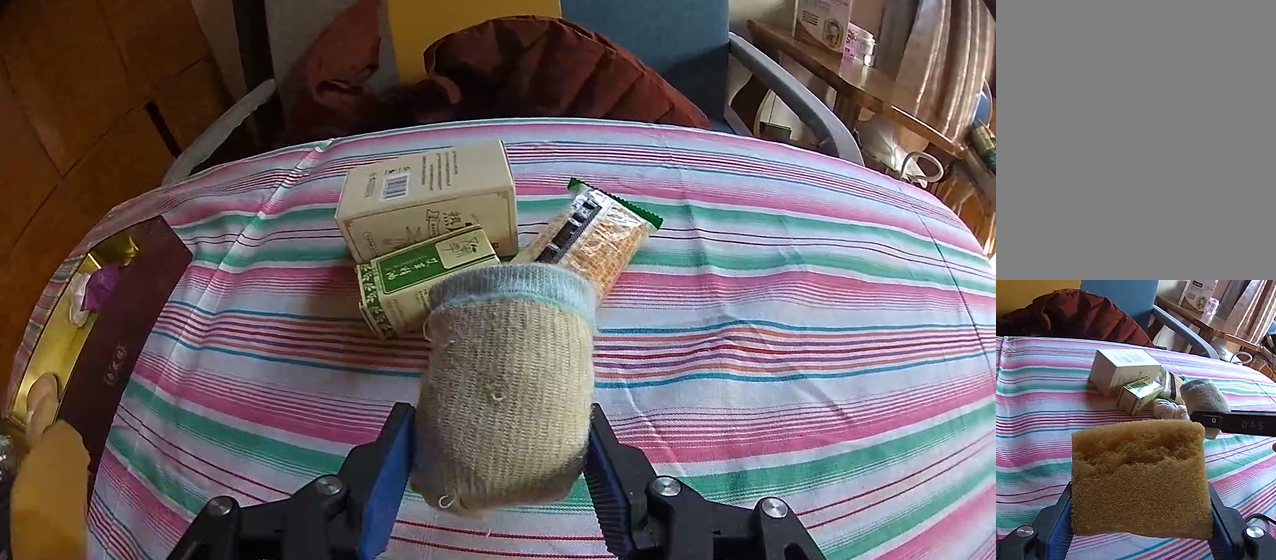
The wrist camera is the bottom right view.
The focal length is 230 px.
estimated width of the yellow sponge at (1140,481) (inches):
2.6
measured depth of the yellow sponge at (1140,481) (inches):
4.2
